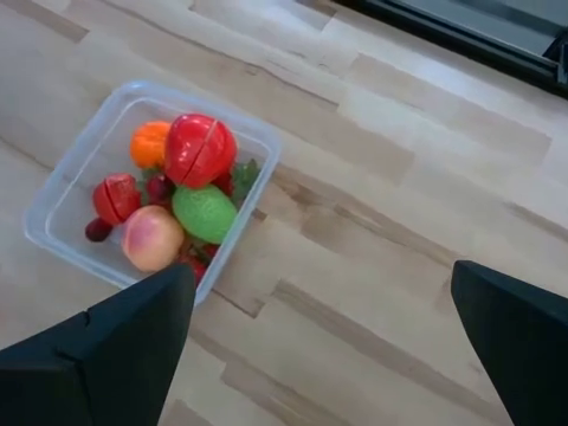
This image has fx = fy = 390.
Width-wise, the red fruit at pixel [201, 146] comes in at 0.057 metres.
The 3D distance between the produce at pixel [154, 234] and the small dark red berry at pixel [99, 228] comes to 0.071 metres.
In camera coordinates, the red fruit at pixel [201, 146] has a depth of 0.308 metres.
